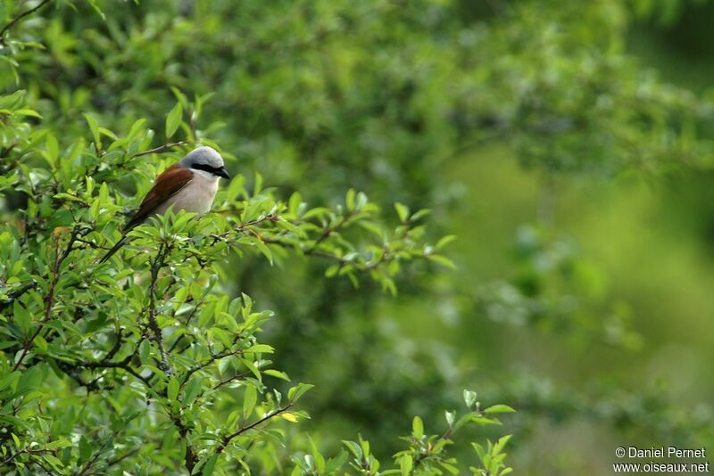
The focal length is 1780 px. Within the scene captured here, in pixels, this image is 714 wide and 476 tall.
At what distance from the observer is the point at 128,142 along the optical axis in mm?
6375

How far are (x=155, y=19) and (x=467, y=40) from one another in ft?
15.7

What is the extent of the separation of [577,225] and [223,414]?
16017 millimetres

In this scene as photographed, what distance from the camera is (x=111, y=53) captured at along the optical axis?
31.8 ft

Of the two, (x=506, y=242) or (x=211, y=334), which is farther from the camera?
(x=506, y=242)

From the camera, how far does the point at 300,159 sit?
1362 cm

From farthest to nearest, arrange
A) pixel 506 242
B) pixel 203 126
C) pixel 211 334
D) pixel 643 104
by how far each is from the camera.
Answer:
pixel 506 242 > pixel 643 104 > pixel 203 126 > pixel 211 334

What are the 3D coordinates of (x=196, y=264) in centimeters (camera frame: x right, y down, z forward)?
(-55, 9, 613)

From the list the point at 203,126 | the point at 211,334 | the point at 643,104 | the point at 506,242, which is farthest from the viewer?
the point at 506,242

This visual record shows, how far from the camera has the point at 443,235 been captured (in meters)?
13.4

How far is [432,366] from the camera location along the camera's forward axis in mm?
14203

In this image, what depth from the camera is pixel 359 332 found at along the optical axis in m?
14.6

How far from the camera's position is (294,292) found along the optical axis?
46.5 ft

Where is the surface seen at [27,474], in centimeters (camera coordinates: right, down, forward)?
(-106, 76, 572)

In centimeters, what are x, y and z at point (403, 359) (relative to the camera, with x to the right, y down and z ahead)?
(38, 99, 1449)

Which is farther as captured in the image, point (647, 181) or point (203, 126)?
point (647, 181)

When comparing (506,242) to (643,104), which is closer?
(643,104)

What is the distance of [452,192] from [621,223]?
10.3 m

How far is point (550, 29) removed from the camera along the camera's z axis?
12.9 m

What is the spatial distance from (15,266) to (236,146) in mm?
5741

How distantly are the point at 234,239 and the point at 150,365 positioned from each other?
1.61ft

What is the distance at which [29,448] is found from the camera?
561 centimetres

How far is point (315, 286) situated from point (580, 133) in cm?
244
